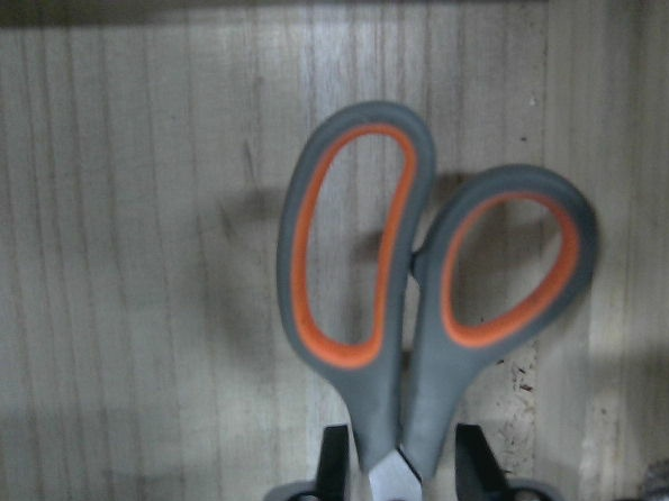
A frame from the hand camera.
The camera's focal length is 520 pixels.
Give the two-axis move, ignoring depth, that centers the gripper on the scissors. left by 0.002 m; up by 0.009 m
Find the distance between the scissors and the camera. 0.143 m
